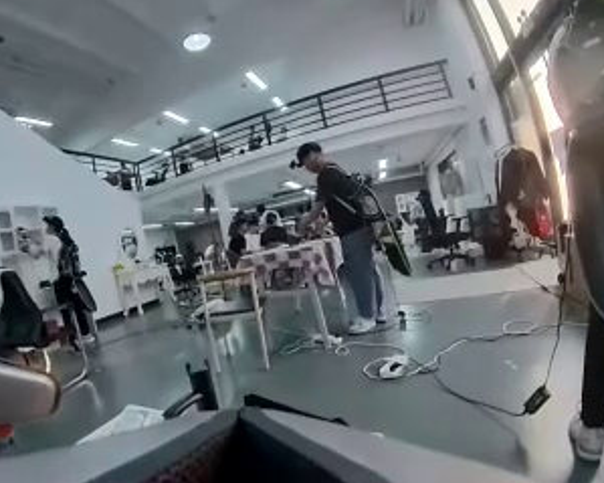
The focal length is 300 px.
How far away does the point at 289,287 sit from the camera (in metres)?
2.13

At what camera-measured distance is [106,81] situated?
5.52m

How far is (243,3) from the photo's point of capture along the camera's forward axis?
4956 mm

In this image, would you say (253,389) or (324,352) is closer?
(253,389)

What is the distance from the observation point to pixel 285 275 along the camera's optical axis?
211.6 cm

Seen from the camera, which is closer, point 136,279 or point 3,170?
point 3,170

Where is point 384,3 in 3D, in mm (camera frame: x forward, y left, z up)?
(5223, -1769, 4569)

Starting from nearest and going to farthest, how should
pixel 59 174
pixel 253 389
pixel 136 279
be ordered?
pixel 253 389 < pixel 59 174 < pixel 136 279

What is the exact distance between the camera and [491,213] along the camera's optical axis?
4611 millimetres

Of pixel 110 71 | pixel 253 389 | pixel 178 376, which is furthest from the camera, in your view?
pixel 110 71

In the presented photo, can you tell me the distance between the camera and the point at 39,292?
284.2 cm

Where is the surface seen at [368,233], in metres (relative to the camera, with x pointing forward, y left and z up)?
(2.239, -0.480, 0.059)

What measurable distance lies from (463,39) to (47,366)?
6.97 meters

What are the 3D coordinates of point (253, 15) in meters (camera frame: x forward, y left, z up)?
(5.400, 0.790, 4.570)

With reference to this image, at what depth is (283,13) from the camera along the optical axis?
5.40m

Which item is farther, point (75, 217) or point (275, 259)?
point (75, 217)

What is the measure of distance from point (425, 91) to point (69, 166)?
632.4 centimetres

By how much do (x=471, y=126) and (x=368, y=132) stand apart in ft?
6.02

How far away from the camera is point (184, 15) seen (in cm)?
474.1

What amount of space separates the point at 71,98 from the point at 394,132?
6983 millimetres

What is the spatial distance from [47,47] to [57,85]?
1185 mm

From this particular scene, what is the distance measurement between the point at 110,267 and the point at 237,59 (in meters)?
5.02

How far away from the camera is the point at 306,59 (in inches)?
242.57
